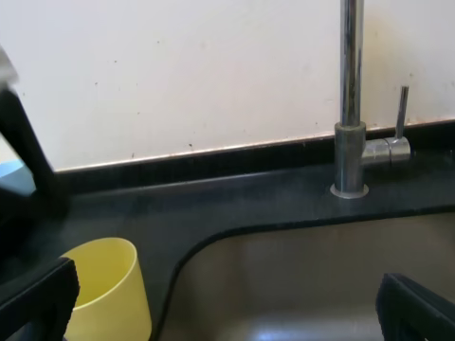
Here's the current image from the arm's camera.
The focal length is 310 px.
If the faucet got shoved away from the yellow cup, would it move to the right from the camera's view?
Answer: Yes
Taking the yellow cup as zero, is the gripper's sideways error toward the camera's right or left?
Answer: Right
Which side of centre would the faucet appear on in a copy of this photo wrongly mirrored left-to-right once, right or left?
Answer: Left
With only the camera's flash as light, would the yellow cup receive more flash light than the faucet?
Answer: Yes
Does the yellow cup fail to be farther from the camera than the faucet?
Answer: Yes
